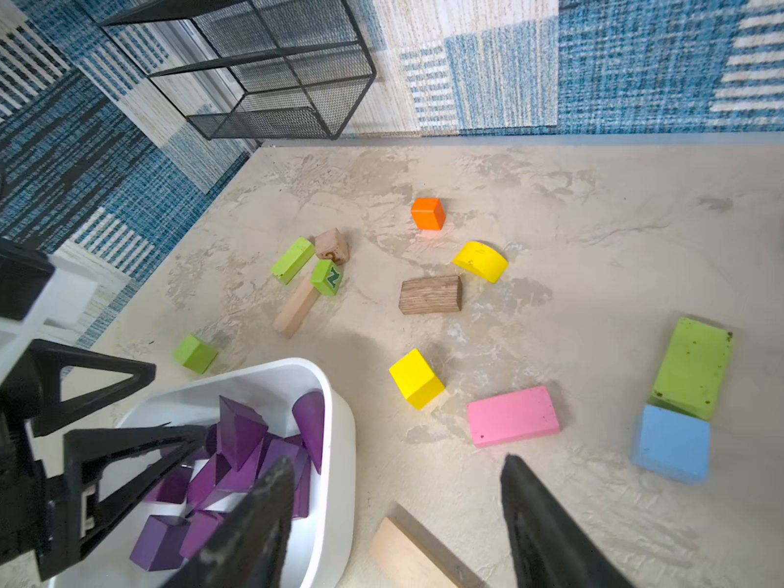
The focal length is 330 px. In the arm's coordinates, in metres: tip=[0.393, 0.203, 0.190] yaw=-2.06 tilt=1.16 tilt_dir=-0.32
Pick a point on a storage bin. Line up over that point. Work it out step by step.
Storage bin: at (341, 432)
Where the gripper would land: (494, 531)
Offset right in the image ≈ -0.100 m
Offset up in the image ≈ 0.058 m
Image right, in the arm's axes = (cos(yaw), sin(yaw)) = (cos(-2.06), sin(-2.06)) = (-0.470, -0.883)
Image up, in the arm's axes = (-sin(yaw), cos(yaw)) = (0.883, -0.470)
Move = offset right · image right + offset up · image up = -0.100 · (-0.470, -0.883) + 0.058 · (0.883, -0.470) = (0.098, 0.061) m
Target = tip + move = (0.393, 0.203) + (0.098, 0.061) = (0.491, 0.264) m
Length of the move = √(0.098² + 0.061²) = 0.115 m
Already lined up (within 0.02 m)? 0.115 ≥ 0.02, so no
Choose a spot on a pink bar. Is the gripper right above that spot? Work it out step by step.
Pink bar: at (513, 414)
Where the gripper would land: (494, 531)
Offset right in the image ≈ 0.028 m
Offset up in the image ≈ 0.065 m
Image right, in the arm's axes = (cos(yaw), sin(yaw)) = (cos(-2.06), sin(-2.06)) = (-0.470, -0.883)
Image up, in the arm's axes = (-sin(yaw), cos(yaw)) = (0.883, -0.470)
Move = offset right · image right + offset up · image up = 0.028 · (-0.470, -0.883) + 0.065 · (0.883, -0.470) = (0.044, -0.055) m
Target = tip + move = (0.393, 0.203) + (0.044, -0.055) = (0.437, 0.148) m
Length of the move = √(0.044² + (-0.055)²) = 0.070 m
Lined up (within 0.02 m)? 0.070 ≥ 0.02, so no
